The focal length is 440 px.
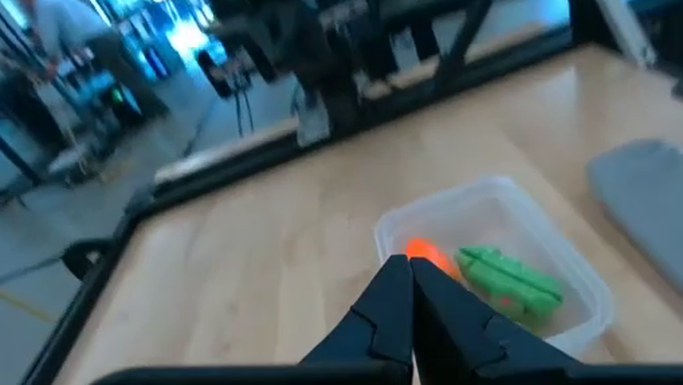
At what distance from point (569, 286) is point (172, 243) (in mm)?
488

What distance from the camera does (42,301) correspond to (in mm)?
2457

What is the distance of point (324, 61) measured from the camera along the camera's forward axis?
582 mm

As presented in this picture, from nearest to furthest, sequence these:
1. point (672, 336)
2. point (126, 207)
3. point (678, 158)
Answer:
1. point (672, 336)
2. point (678, 158)
3. point (126, 207)

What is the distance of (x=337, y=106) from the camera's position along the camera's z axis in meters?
0.635

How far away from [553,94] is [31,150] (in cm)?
477.0

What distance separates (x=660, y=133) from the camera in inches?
15.27

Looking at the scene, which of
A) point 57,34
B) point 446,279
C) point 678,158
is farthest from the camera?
point 57,34

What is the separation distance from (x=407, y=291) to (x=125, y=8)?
4860 millimetres

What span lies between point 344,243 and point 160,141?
12.587 ft

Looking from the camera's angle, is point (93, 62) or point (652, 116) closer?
point (652, 116)

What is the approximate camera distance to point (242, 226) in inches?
21.97

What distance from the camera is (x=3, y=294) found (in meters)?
2.699

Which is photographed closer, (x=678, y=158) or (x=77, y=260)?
(x=678, y=158)

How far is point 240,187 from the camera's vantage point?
64.8 centimetres

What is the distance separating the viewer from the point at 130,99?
4262mm

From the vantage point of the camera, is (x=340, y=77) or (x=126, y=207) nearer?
(x=340, y=77)

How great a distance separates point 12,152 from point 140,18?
1647 mm

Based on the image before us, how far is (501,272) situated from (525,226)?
0.060m

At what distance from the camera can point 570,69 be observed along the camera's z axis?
54.7 centimetres

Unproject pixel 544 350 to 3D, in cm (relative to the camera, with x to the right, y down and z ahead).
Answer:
(2.9, 2.3, 6.0)

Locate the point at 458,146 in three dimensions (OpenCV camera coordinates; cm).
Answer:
(13.9, -5.4, 50.8)

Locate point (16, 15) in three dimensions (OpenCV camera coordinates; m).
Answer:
(-2.721, -1.489, 3.876)
